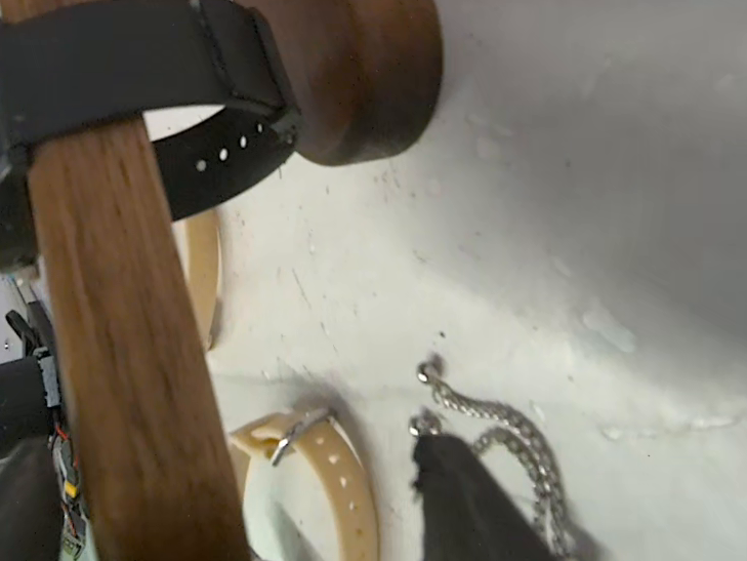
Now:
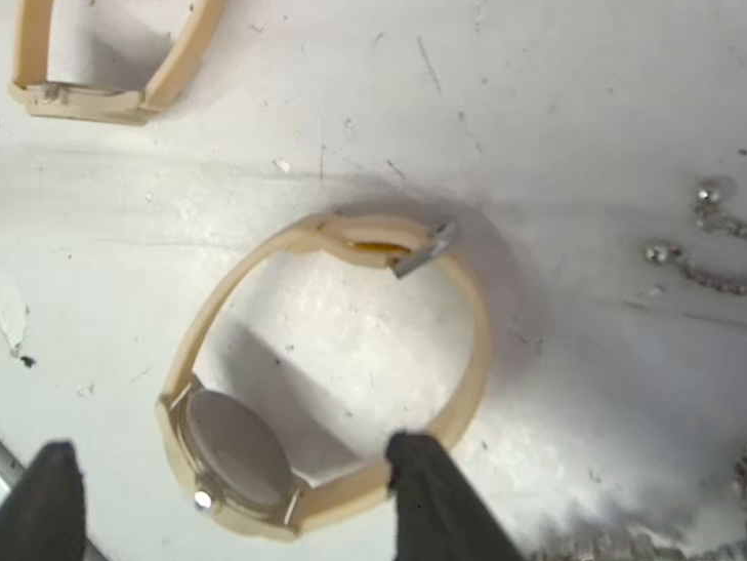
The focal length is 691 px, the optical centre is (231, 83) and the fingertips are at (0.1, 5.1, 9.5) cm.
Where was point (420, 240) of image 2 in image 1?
[284, 433]
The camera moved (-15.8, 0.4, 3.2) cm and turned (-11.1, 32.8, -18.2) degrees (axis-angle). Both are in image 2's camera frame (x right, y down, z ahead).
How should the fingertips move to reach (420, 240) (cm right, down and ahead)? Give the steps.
In image 1: (284, 433)
Lens distortion: small
With the camera's turn undone = (284, 433) rotated by (11.1, -32.8, 18.2) degrees = (-234, 253)
Parallax in x = -234 - 420 = -654 px
Pixels from centre = -234 - 231 = -465 px
Depth = (focal length · move right - pixels from centre · move ahead) / parallax = (691 · (-15.8) - (-465) · 3.2) / (-654) = (-10917.8 - (-1488)) / (-654) = -9429.8 / (-654) = 14.4 cm
Right of the camera ≈ 3.9 cm
Down from the camera ≈ 3.1 cm
From the fingertips = (right, down, depth) - fingertips = (3.9, 3.1, 14.4) - (0.1, 5.1, 9.5) = (3.8, -2.0, 4.9) cm
Would the fingertips close on that exact spot? no
